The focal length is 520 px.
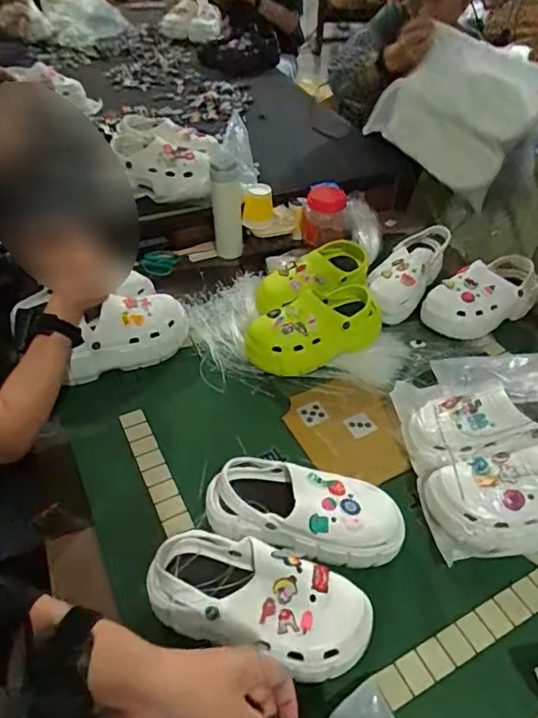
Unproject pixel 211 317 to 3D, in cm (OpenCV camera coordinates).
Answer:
(-11.1, -8.1, 100.5)

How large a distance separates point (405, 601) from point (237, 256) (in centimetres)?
78.7

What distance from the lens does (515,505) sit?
0.650 metres

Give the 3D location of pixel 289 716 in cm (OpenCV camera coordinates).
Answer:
(1.6, 27.5, 39.7)

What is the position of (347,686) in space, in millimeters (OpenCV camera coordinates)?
(88, 365, 578)

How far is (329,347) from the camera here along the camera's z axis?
90.0 cm

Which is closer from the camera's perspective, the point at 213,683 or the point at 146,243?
the point at 213,683

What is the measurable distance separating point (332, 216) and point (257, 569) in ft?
2.645

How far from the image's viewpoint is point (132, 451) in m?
0.802

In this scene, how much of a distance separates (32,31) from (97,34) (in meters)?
0.236

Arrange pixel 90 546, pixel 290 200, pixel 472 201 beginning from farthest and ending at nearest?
pixel 290 200 > pixel 472 201 > pixel 90 546

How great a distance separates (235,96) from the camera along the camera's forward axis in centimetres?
153.9

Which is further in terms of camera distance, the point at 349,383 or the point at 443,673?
the point at 349,383

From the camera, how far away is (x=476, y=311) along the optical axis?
0.956 metres

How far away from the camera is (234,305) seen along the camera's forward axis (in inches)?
40.81

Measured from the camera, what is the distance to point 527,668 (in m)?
0.592

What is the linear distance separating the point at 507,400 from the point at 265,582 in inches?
16.14

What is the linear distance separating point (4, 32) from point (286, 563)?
6.913 feet

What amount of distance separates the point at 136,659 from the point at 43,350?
526 millimetres

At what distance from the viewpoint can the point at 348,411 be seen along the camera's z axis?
86.4 centimetres

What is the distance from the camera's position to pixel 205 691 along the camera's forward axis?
353 millimetres

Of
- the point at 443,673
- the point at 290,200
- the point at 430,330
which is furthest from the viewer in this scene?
the point at 290,200

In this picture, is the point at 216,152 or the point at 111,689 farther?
the point at 216,152
